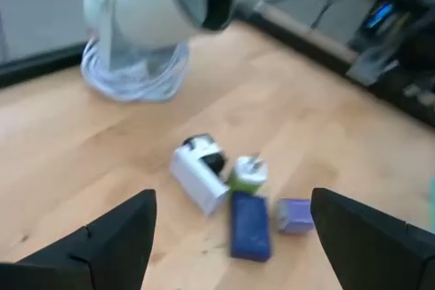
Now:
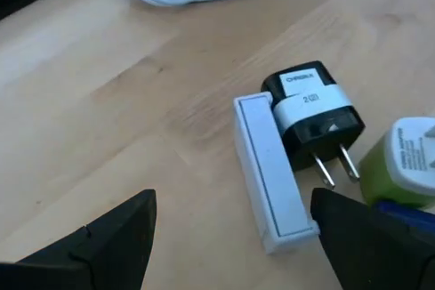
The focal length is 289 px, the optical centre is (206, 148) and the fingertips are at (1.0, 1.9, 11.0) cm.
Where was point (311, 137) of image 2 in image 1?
[206, 164]
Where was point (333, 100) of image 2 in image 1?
[214, 148]
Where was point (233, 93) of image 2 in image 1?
[165, 148]
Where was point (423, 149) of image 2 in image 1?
[247, 166]
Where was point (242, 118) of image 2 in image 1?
[181, 155]
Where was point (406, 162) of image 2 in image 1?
[243, 171]
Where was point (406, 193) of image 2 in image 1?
[245, 185]
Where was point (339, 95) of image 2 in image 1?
[216, 147]
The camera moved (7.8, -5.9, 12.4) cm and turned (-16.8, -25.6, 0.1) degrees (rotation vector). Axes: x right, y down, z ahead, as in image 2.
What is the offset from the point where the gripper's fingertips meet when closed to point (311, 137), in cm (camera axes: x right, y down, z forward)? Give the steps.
Same point in image 1: (206, 164)
Lens distortion: small
With the camera's turn undone = (206, 164) rotated by (16.8, 25.6, -0.1) degrees = (348, 73)
Parallax in y = 73 - 137 = -64 px
Pixels from centre = 73 - 148 = -75 px
Depth = (focal length * move down - pixels from centre * move ahead) / parallax = (289 * (-5.9) - (-75) * 12.4) / (-64) = (-1705.1 - (-930)) / (-64) = -775.1 / (-64) = 12.1 cm
Right of the camera = (x - centre x) * depth / focal length = (311 - 206) * 12.1 / 289 = 4.4 cm
Down from the camera = (y - centre y) * depth / focal length = (137 - 148) * 12.1 / 289 = -0.5 cm
From the fingertips = (right, down, depth) - fingertips = (4.4, -0.5, 12.1) - (1.0, 1.9, 11.0) = (3.4, -2.4, 1.1) cm
Between the fingers? no
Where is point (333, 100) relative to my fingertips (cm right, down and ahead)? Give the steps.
Same point in image 1: (214, 148)
Lens distortion: small
With the camera's turn undone = (214, 148) rotated by (16.8, 25.6, -0.1) degrees = (359, 53)
Parallax in y = 53 - 100 = -47 px
Pixels from centre = 53 - 148 = -95 px
Depth = (focal length * move down - pixels from centre * move ahead) / parallax = (289 * (-5.9) - (-95) * 12.4) / (-47) = (-1705.1 - (-1178)) / (-47) = -527.1 / (-47) = 11.2 cm
Right of the camera = (x - centre x) * depth / focal length = (333 - 206) * 11.2 / 289 = 4.9 cm
Down from the camera = (y - centre y) * depth / focal length = (100 - 148) * 11.2 / 289 = -1.9 cm
From the fingertips = (right, down, depth) - fingertips = (4.9, -1.9, 11.2) - (1.0, 1.9, 11.0) = (3.9, -3.8, 0.2) cm
Between the fingers? no
